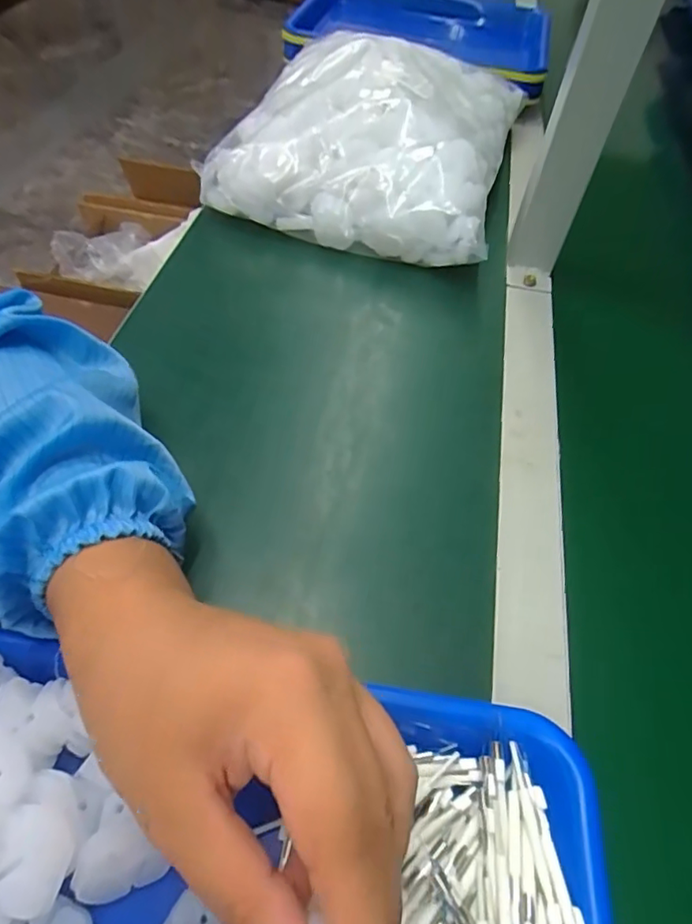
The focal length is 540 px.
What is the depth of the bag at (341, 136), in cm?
54.7
